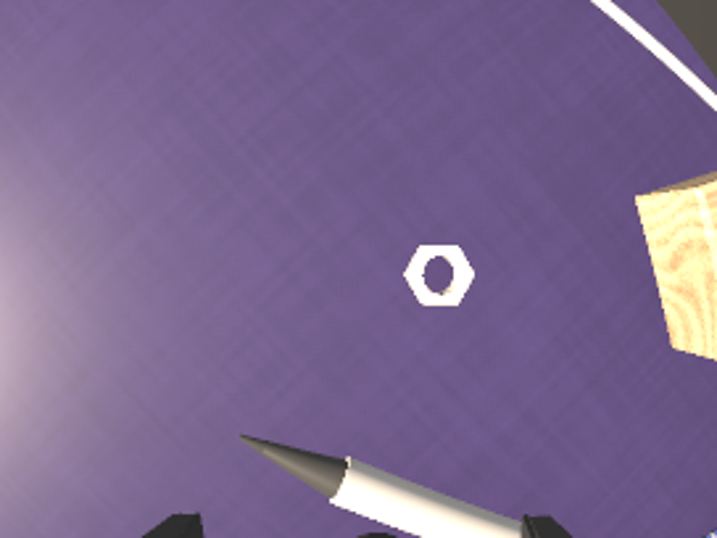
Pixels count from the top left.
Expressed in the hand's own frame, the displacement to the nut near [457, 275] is 0.022 metres right, 0.052 metres up and 0.022 metres forward.
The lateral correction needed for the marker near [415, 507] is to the right.
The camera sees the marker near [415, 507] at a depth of 0.130 metres.
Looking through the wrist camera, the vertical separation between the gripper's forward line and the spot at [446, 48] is 0.106 metres up.
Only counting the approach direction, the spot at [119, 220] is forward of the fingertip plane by 0.014 metres.
